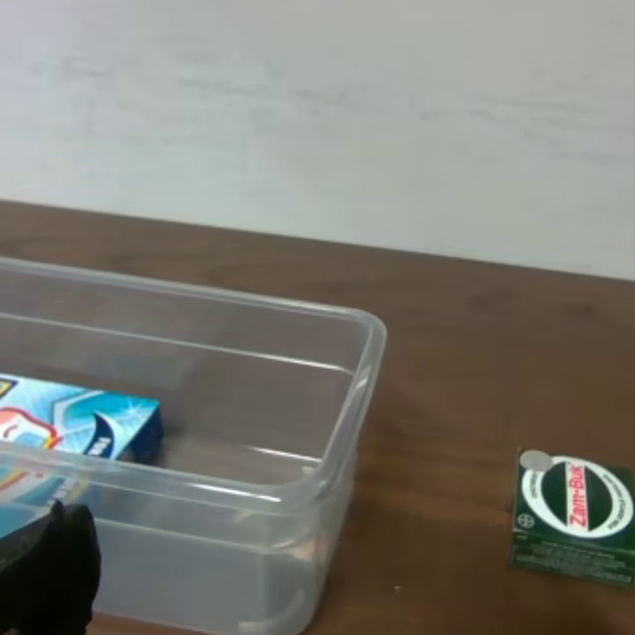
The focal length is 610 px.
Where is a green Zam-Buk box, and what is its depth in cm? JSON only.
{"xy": [577, 517], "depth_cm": 29.5}
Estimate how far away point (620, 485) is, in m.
0.316
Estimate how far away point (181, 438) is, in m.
0.356
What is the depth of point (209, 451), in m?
0.349
